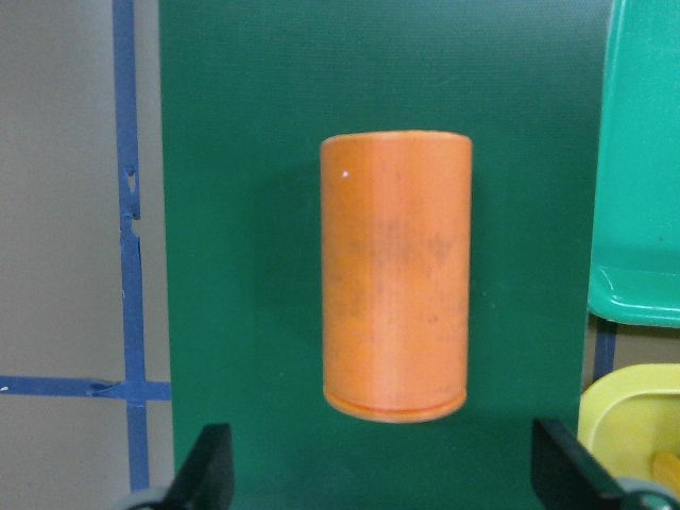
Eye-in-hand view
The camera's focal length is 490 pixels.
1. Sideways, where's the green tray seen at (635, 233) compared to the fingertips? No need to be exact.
13 centimeters to the right
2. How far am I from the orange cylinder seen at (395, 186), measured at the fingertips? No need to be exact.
8 centimeters
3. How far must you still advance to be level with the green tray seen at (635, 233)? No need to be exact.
8 centimeters
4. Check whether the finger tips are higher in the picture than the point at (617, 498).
yes
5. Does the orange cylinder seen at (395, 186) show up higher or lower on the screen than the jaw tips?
higher
